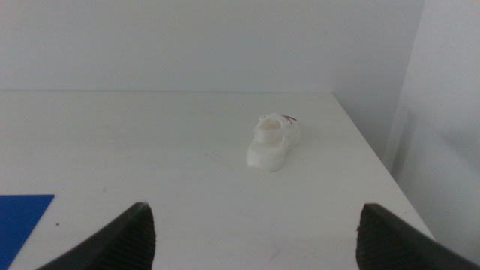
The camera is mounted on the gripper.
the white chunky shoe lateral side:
Right
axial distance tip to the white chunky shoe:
30 centimetres
